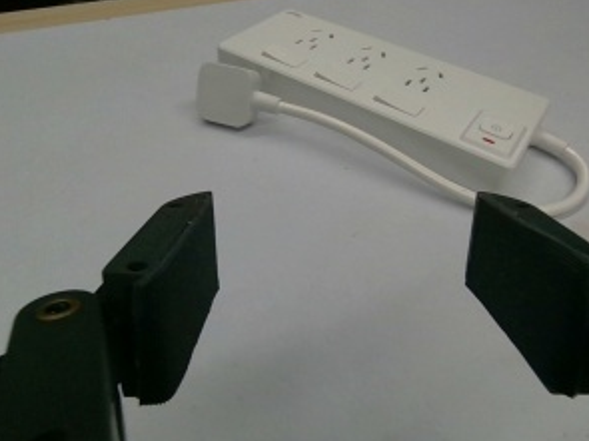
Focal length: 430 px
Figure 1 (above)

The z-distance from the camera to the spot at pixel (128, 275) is 7 centimetres.
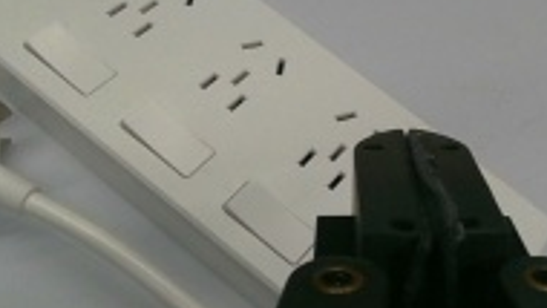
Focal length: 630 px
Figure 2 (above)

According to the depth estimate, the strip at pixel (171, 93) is 22 centimetres from the camera.
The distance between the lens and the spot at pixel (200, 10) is 24 centimetres.
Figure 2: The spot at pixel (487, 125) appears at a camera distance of 26 centimetres.
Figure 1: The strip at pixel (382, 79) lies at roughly 28 centimetres from the camera.
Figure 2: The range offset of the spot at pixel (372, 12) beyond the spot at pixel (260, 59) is 5 centimetres.
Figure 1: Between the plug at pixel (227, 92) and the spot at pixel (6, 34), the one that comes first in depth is the plug at pixel (227, 92).
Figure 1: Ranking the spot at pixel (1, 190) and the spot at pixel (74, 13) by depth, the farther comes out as the spot at pixel (74, 13).
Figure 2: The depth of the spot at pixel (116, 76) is 22 centimetres.
